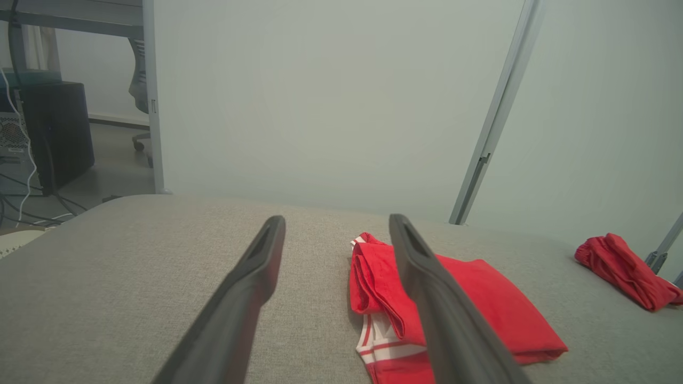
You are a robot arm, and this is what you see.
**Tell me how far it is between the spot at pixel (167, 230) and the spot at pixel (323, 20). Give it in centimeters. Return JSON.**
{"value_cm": 61.9}

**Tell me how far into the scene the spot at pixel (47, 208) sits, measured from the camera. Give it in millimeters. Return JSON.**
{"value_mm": 1041}

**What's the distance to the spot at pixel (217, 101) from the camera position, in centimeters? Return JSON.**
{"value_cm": 71.7}

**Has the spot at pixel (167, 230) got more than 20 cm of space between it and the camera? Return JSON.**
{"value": true}

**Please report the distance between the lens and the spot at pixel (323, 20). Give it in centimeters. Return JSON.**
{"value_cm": 65.9}

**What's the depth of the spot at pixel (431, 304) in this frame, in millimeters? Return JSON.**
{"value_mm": 68}

